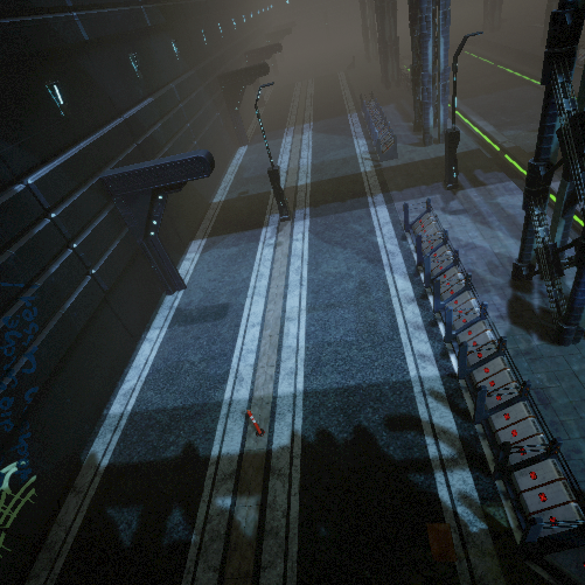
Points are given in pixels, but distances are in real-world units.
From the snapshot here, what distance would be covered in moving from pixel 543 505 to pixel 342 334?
6.13m

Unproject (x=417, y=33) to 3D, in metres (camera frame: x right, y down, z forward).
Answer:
(6.42, -13.27, 18.86)

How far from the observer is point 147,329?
13670mm

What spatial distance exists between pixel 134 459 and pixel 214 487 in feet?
8.12

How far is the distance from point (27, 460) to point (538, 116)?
2985 cm

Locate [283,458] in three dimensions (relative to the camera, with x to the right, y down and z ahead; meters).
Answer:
(-0.20, 3.80, 8.58)

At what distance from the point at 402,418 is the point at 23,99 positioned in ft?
41.1

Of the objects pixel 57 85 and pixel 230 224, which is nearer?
pixel 57 85

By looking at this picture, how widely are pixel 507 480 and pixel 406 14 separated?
7824 cm

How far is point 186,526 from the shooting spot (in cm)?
798

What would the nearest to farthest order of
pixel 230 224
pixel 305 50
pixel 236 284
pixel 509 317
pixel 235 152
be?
pixel 509 317
pixel 236 284
pixel 230 224
pixel 235 152
pixel 305 50

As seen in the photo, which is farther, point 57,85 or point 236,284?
point 236,284

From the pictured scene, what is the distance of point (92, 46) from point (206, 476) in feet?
47.5

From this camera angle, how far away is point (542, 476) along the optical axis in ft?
21.0

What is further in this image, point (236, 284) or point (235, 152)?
point (235, 152)

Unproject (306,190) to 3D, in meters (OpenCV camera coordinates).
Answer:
(0.77, -5.38, 19.77)

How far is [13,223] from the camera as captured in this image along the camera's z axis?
29.4 ft

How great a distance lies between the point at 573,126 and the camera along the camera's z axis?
23.4 ft

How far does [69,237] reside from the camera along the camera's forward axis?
34.9ft

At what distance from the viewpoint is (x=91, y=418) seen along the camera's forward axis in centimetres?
1059

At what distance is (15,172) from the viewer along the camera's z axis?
31.2 feet

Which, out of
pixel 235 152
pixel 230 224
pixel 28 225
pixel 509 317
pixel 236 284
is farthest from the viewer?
pixel 235 152

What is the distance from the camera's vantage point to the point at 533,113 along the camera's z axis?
23.5 m
